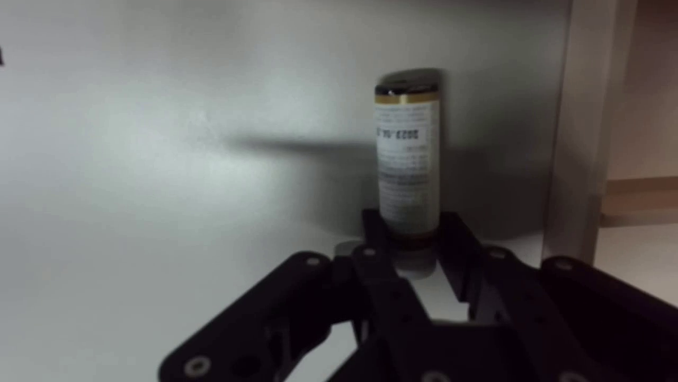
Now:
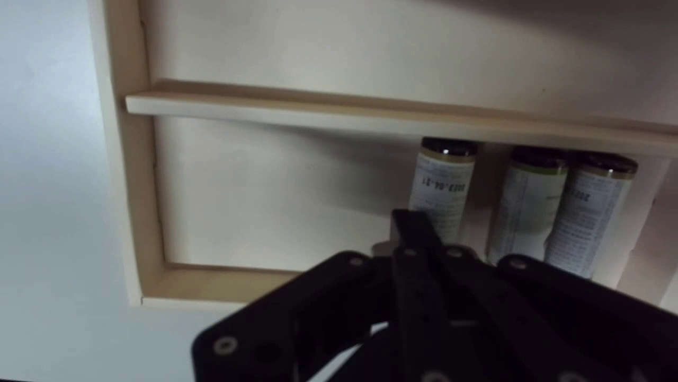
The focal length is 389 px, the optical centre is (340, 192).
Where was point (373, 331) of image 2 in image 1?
on the gripper
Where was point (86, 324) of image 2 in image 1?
out of view
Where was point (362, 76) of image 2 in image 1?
out of view
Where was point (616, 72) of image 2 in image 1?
out of view
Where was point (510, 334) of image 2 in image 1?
on the gripper
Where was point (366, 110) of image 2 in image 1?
out of view
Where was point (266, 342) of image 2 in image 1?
on the gripper
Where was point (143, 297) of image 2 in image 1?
out of view
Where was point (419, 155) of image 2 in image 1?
moved
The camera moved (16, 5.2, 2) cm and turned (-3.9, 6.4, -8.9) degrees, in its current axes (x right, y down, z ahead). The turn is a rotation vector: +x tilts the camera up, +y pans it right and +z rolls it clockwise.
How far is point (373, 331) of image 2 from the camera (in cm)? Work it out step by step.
Same point in image 1: it moves with the camera, so can't triangulate
Estimated depth ≈ 12.6 cm
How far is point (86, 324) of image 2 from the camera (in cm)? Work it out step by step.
Same point in image 1: out of view, so can't triangulate
Estimated depth ≈ 21.1 cm
